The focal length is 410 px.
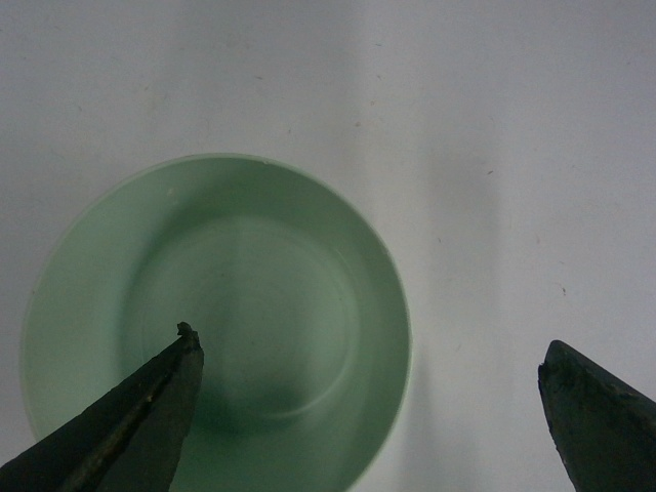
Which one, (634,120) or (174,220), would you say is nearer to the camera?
(174,220)

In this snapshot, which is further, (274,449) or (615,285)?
(615,285)

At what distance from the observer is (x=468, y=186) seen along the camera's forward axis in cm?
18.0

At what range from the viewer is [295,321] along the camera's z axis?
0.550ft

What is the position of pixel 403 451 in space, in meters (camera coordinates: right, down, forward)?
(0.027, 0.080, 0.165)

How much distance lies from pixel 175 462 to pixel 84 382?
71 millimetres

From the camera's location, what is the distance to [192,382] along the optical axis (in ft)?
0.30

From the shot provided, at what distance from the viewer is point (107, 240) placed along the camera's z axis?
13.3 centimetres

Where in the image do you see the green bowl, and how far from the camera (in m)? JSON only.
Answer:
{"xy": [216, 328], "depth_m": 0.164}

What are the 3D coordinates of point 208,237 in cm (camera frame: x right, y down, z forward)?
(-5.1, -0.7, 16.4)

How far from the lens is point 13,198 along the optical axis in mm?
162

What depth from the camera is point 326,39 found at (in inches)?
7.14

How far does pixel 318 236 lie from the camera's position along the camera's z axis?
0.16 meters

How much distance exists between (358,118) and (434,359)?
10.8 cm

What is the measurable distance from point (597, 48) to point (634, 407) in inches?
7.41

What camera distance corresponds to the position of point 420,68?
18.4 cm

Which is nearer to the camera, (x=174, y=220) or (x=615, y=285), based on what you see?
(x=174, y=220)

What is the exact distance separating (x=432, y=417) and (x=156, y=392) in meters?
0.12
